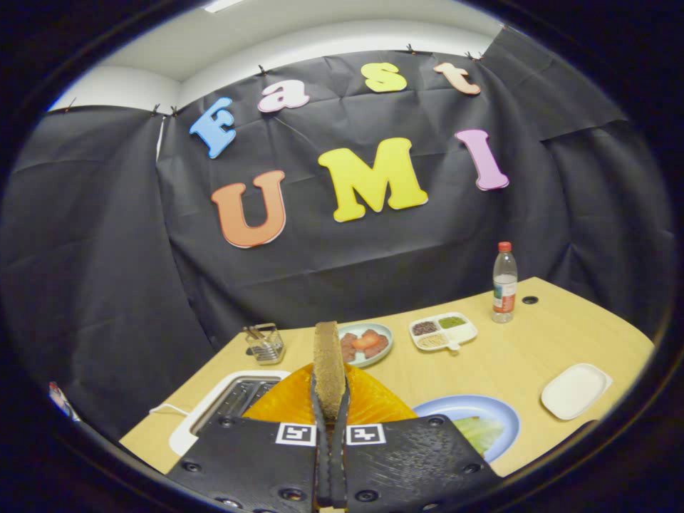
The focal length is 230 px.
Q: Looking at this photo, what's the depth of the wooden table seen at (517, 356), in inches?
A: roughly 12.6 inches
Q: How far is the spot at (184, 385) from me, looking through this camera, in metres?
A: roughly 0.422 metres
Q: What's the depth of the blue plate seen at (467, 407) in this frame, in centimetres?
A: roughly 23.8 centimetres
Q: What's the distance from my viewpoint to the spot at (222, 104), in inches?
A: roughly 30.4 inches
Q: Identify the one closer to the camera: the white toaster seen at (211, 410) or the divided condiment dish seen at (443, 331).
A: the white toaster
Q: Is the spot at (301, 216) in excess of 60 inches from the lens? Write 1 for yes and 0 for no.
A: 0
